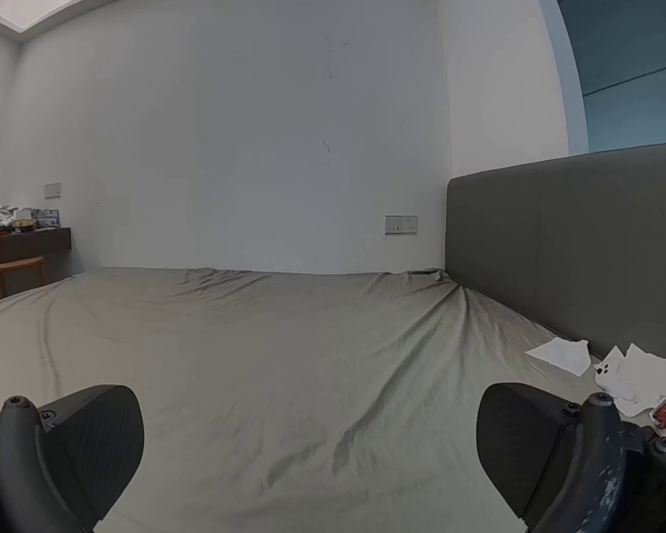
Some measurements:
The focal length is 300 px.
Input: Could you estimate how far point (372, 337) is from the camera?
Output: 779 mm
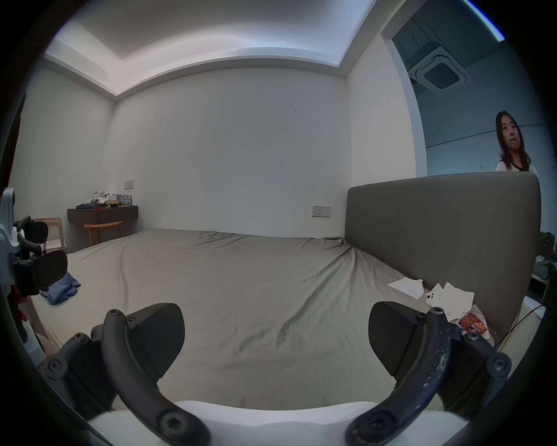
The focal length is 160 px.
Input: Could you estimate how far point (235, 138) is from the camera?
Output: 1394 mm
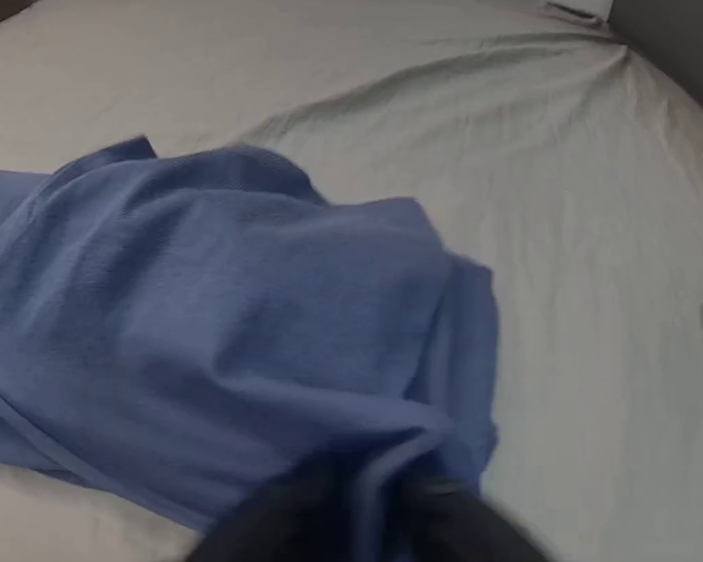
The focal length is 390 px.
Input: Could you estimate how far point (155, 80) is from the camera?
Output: 313 mm
